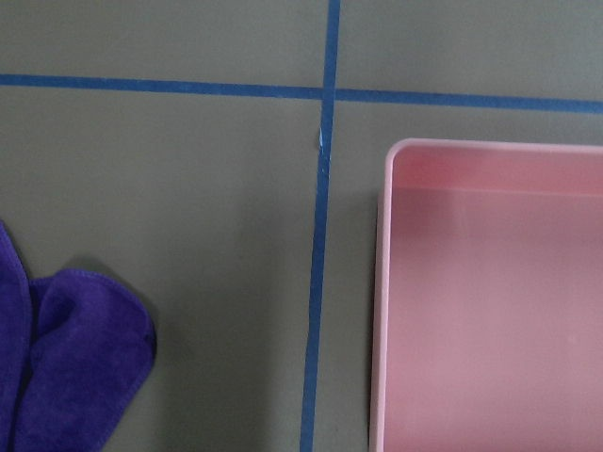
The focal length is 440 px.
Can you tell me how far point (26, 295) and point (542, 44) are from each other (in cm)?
47.4

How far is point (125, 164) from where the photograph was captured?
372 millimetres

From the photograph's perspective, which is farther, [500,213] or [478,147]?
[500,213]

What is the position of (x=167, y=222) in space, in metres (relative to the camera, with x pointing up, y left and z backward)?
(0.002, 0.114, -0.366)

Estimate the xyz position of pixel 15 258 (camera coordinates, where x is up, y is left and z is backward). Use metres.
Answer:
(-0.028, 0.240, -0.363)

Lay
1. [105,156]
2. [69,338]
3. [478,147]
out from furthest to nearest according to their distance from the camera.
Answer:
[105,156] → [69,338] → [478,147]

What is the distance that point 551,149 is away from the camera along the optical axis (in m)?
0.25

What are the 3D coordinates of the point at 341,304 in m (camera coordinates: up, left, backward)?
(-0.065, -0.031, -0.353)

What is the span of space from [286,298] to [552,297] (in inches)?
8.19

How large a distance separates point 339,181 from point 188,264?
0.14 metres

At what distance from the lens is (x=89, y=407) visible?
1.146 feet

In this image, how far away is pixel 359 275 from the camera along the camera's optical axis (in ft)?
1.16

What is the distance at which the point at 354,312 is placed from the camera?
1.153 feet

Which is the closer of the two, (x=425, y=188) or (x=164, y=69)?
(x=425, y=188)

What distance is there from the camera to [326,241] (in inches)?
14.10

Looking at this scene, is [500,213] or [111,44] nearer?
[500,213]

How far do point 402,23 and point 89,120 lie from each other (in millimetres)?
282

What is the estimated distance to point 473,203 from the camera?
0.35 metres

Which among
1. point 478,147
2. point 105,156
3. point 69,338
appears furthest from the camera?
point 105,156

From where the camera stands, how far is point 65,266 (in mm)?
367

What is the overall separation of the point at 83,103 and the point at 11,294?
0.17 metres

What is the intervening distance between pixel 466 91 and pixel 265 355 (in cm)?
27.4

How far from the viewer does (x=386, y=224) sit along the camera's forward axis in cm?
25.4
